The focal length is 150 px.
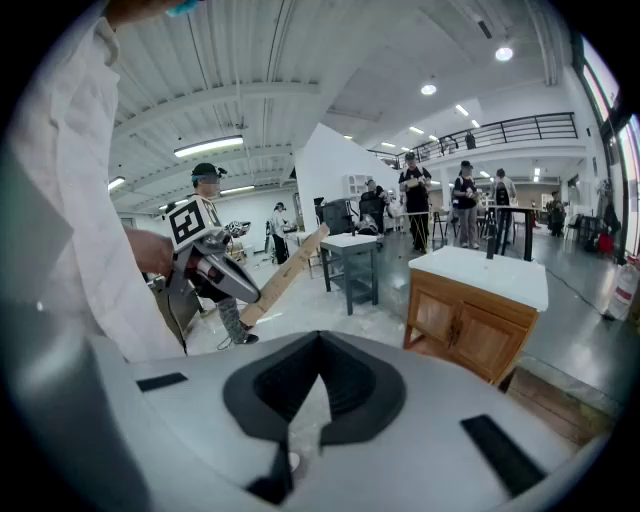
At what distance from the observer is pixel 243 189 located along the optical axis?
14.528 ft

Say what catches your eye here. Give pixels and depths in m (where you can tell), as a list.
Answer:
- box (286, 275): 0.240 m
- counter (489, 273)

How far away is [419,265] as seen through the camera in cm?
64.6

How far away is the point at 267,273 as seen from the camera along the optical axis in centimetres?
315.0

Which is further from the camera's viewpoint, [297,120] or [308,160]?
[308,160]

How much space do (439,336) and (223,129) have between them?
3.566m

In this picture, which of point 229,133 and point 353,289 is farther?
point 229,133

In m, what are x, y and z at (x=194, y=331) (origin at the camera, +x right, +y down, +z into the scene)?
(-1.690, 0.995, 1.535)

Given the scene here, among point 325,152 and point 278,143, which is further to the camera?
point 325,152

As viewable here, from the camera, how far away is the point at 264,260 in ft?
13.930

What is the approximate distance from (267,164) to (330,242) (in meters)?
3.625

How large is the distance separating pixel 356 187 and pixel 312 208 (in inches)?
68.25

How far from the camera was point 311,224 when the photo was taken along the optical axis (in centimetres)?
313.3

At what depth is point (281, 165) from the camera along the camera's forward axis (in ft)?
13.159

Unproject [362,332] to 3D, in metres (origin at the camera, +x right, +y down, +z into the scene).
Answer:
(0.376, 0.697, 1.281)

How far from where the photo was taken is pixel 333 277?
2.125 meters

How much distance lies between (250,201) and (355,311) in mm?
4727

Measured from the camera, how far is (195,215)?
177 mm
